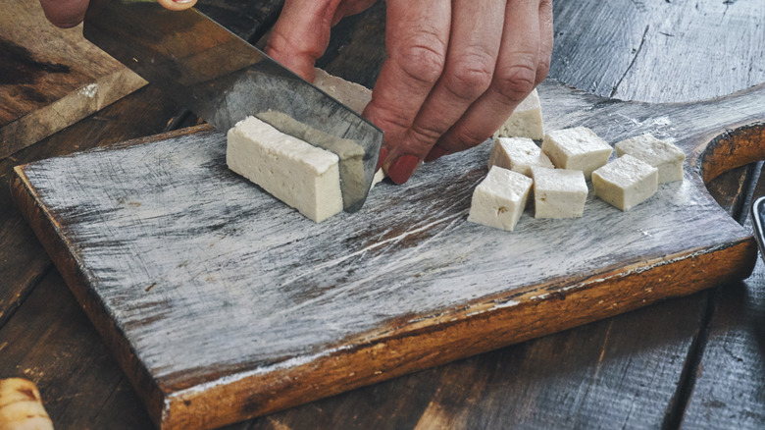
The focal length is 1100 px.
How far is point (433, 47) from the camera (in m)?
0.344
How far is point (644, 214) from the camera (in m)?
0.358
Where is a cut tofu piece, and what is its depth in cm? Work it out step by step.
Location: (286, 168)
Opposite edges: (229, 131), (341, 203)
Span in the image = √((341 − 229)² + (203 − 131)²) = 133 px
Physical span ≈ 4.3 cm
Distance from the camera = focal length × physical span / span in the image = 1100 × 4.3 / 133 = 35.6 cm
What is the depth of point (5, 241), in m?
0.352
